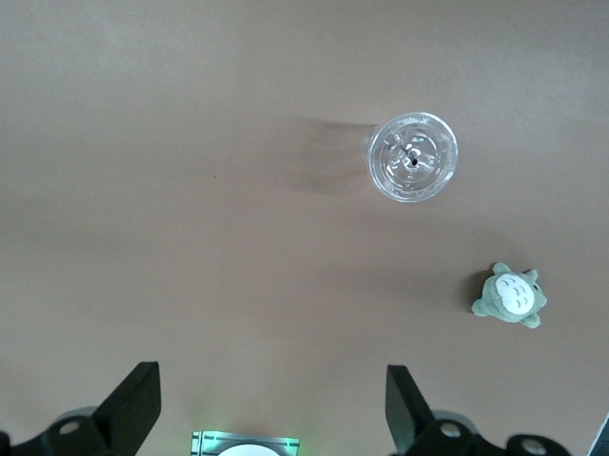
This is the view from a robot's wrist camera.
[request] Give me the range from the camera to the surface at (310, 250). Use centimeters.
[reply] Around 60 cm.
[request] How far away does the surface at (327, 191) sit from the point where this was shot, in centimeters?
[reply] 57 cm from the camera.
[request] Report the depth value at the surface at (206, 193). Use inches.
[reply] It's roughly 22 in from the lens.
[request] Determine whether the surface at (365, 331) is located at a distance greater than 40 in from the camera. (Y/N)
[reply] N
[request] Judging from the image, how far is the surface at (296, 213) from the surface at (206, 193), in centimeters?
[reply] Estimated: 14 cm.
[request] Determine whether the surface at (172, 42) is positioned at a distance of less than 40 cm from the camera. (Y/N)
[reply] N
